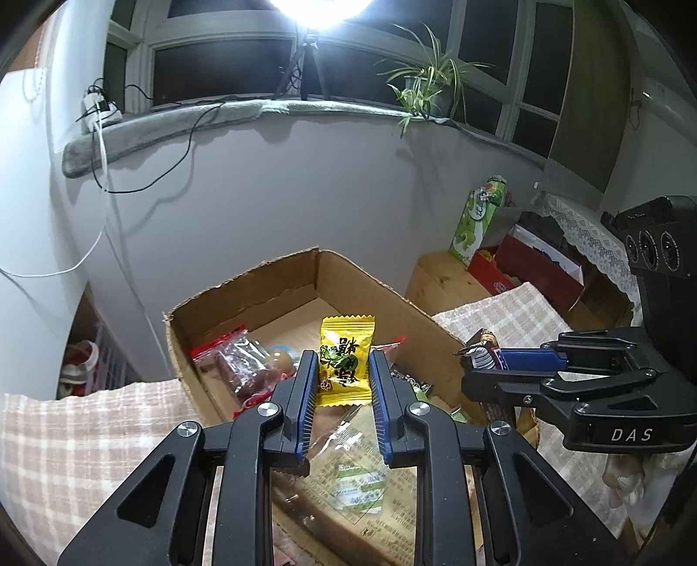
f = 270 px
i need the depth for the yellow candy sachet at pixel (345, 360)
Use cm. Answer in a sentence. From where the picture was taken, the yellow candy sachet at pixel (345, 360) is about 12.0 cm away.
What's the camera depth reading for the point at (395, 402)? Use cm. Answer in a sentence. The distance from the camera to the point at (395, 402) is 8.4 cm.
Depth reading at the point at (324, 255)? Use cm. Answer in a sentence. From where the picture was taken, the point at (324, 255) is about 26.5 cm away.
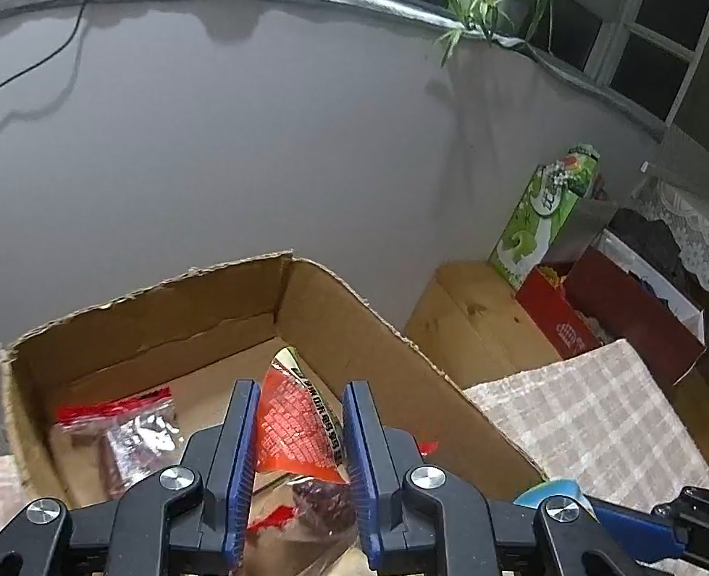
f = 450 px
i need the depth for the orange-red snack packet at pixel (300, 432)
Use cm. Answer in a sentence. From where the picture was taken, the orange-red snack packet at pixel (300, 432) is about 10.5 cm away.
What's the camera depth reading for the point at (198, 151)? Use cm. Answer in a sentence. The distance from the camera to the point at (198, 151) is 50.8 cm.
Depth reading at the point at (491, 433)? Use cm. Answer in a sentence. From where the picture was taken, the point at (491, 433) is about 19.5 cm away.
